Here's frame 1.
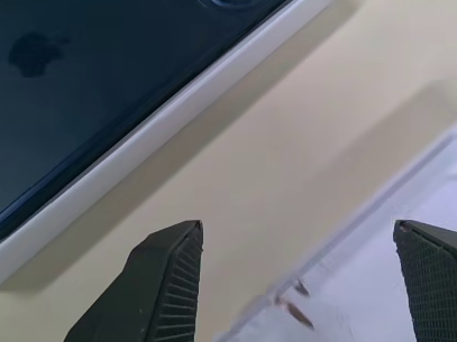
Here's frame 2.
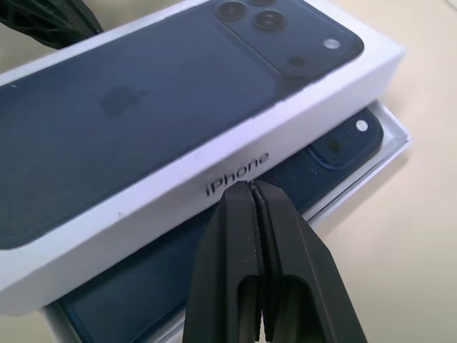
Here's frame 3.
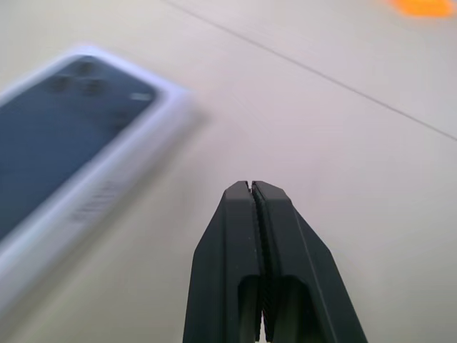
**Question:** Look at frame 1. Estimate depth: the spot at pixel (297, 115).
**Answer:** About 17.2cm.

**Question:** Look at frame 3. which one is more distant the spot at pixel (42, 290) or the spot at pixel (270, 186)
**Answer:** The spot at pixel (42, 290).

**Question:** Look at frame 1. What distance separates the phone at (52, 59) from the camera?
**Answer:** About 16.8cm.

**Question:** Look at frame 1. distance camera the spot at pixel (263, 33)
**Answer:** About 17.9cm.

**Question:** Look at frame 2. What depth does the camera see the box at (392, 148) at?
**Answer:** About 14.4cm.

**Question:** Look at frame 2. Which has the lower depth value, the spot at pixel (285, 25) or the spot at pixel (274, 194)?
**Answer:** The spot at pixel (274, 194).

